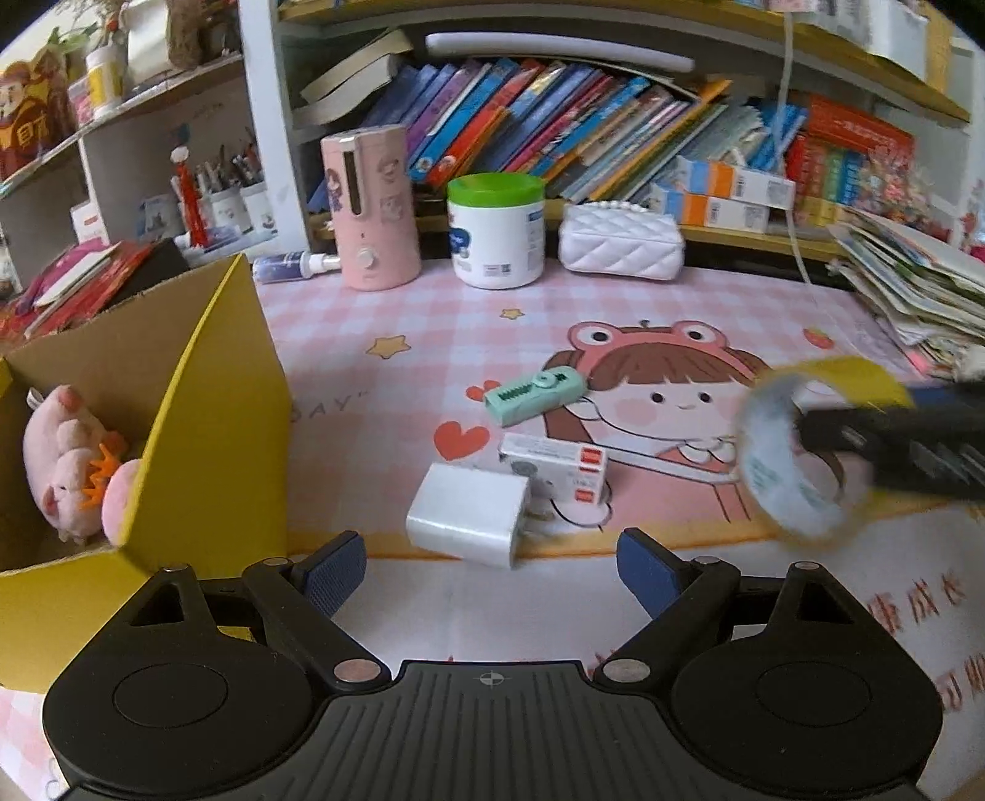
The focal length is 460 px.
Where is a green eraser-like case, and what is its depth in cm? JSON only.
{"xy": [533, 395], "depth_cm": 28.3}
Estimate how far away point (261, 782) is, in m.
0.035
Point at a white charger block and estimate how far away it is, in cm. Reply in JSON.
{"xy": [468, 521], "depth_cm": 20.2}
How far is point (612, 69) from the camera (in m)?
0.404
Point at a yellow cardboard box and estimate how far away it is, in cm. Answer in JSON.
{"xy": [204, 432], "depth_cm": 15.0}
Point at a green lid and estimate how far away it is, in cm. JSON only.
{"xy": [497, 191], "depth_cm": 36.0}
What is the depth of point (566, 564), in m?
0.212
